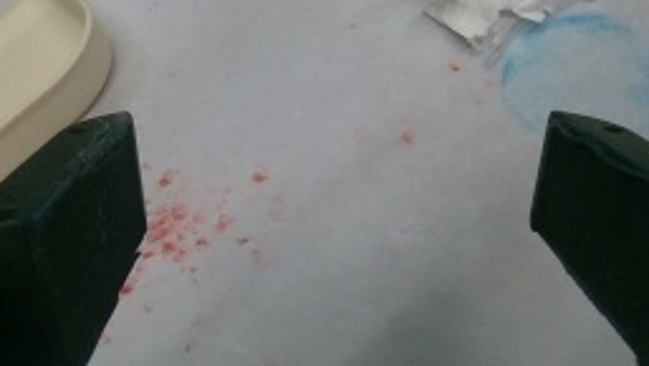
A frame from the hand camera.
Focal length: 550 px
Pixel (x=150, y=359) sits 14.3 centimetres from the camera.
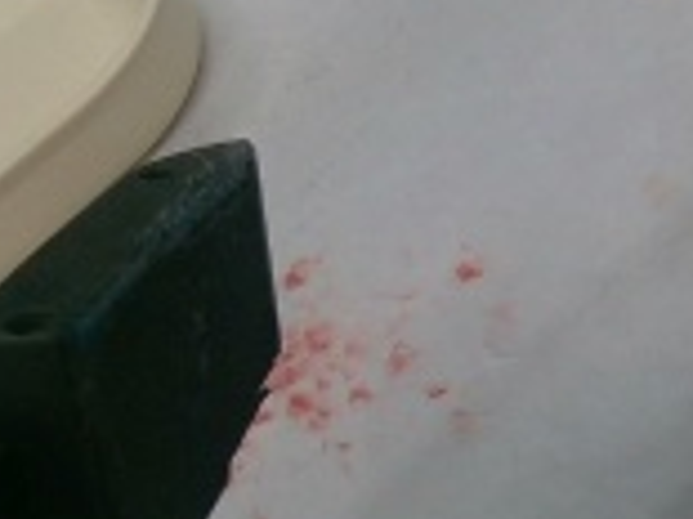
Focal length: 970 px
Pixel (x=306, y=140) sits 19.1 centimetres from the camera.
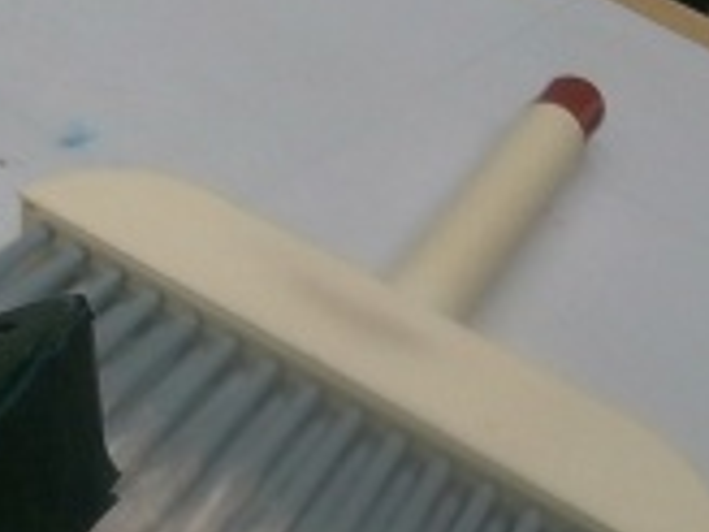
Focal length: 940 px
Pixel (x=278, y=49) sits 31.7 centimetres from the camera.
